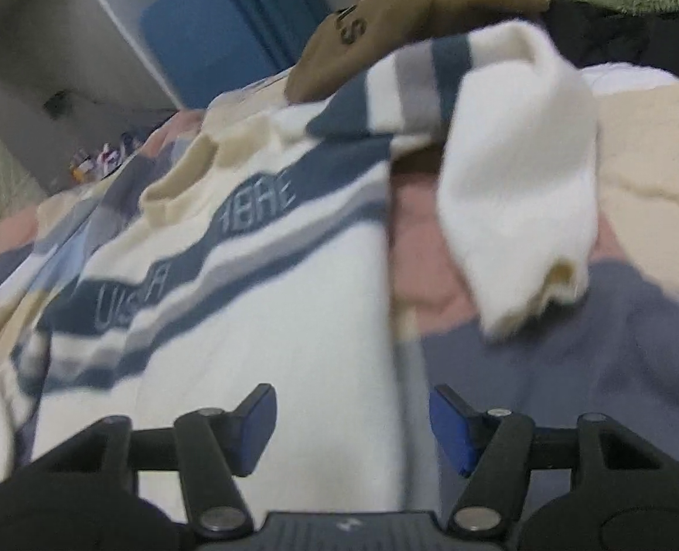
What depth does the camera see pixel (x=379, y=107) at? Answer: 14.6 inches
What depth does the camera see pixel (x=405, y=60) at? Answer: 13.6 inches
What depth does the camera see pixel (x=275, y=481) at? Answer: 9.7 inches
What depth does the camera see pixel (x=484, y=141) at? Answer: 11.1 inches
